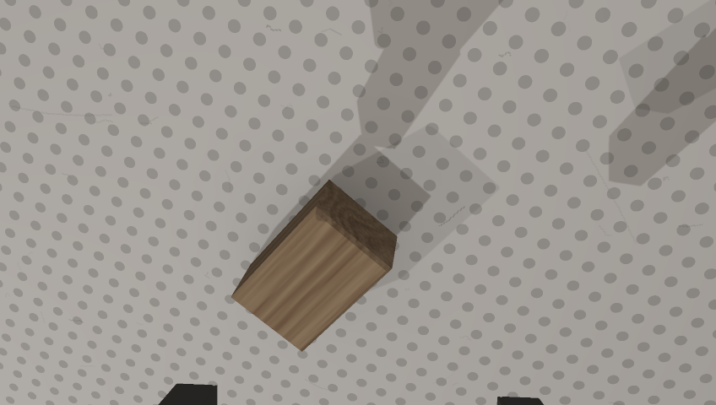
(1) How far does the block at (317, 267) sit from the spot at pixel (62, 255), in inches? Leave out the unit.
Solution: 4.2
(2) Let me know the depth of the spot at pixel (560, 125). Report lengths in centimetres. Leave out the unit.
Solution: 17.6
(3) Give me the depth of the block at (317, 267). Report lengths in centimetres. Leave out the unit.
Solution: 18.0
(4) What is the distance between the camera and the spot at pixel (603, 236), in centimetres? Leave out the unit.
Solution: 18.9
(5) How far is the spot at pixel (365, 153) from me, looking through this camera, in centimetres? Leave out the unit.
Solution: 18.8
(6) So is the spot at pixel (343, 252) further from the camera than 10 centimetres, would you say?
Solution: Yes
